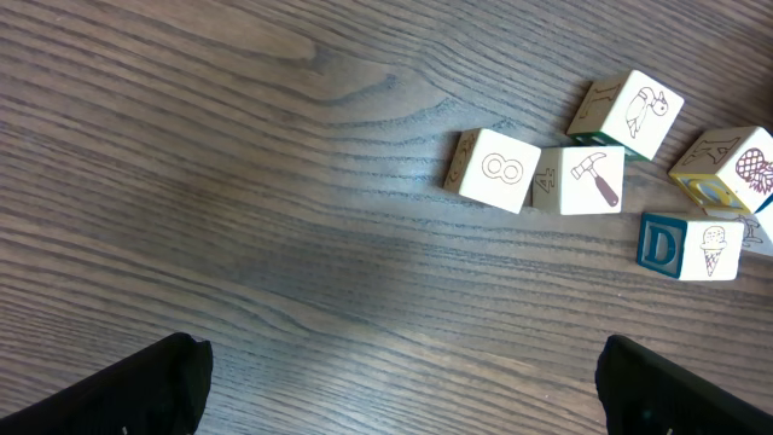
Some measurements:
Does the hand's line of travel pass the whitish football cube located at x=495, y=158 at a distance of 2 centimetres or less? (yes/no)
no
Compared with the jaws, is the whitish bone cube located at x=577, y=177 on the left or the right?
right
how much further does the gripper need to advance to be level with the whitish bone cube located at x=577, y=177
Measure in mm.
97 millimetres
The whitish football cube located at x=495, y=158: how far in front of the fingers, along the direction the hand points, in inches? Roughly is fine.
4 inches
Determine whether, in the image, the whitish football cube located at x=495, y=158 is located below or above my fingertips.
above
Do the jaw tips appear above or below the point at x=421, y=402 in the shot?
above
